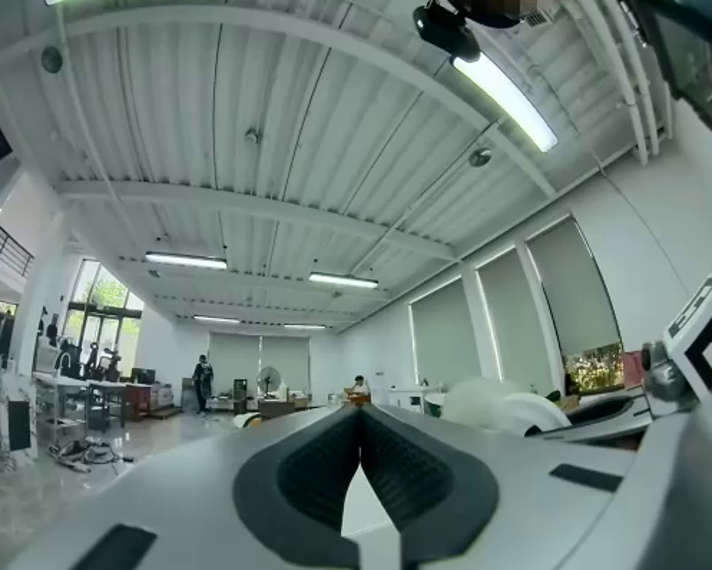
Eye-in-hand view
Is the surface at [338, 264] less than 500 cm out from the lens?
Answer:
yes
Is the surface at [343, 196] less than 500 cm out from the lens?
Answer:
yes
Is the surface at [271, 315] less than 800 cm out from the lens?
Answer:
yes
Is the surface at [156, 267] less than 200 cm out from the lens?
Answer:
no
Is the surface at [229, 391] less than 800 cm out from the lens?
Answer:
yes
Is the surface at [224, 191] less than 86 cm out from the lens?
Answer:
no
